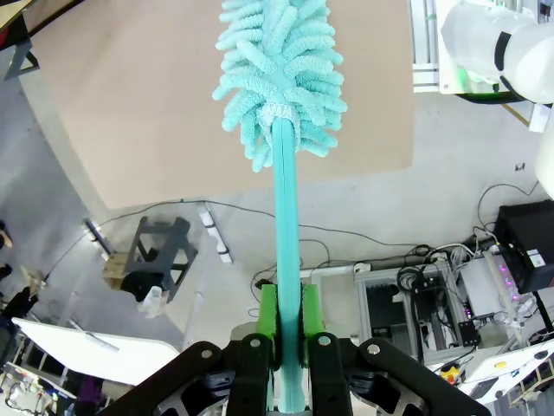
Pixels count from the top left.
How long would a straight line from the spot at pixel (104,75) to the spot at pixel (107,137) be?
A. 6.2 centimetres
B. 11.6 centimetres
B.
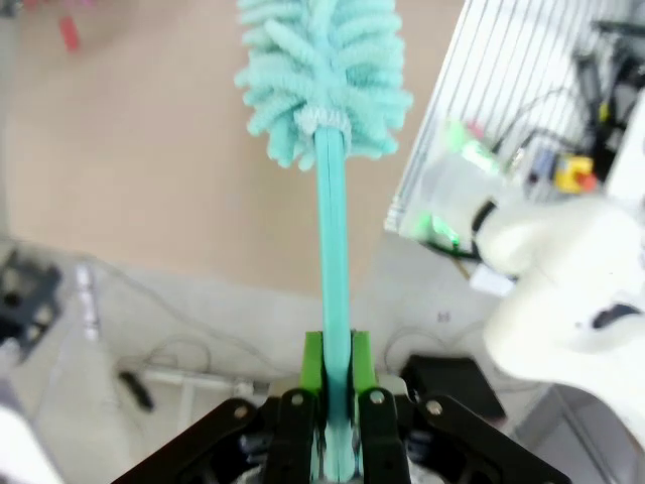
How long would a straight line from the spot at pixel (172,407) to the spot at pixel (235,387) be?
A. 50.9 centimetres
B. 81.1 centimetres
A.
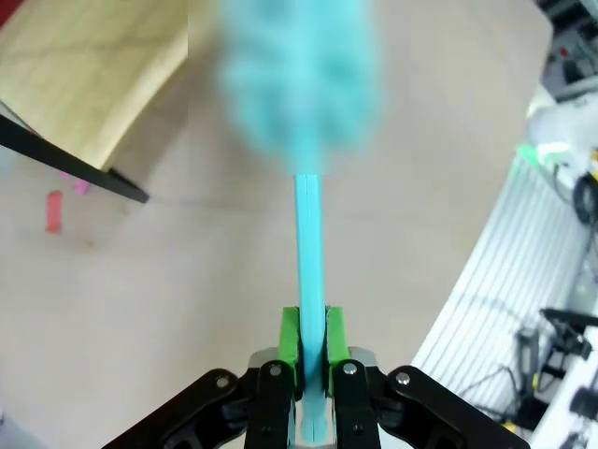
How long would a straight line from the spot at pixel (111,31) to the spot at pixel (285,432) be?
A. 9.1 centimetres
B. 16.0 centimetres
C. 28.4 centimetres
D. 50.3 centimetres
C.
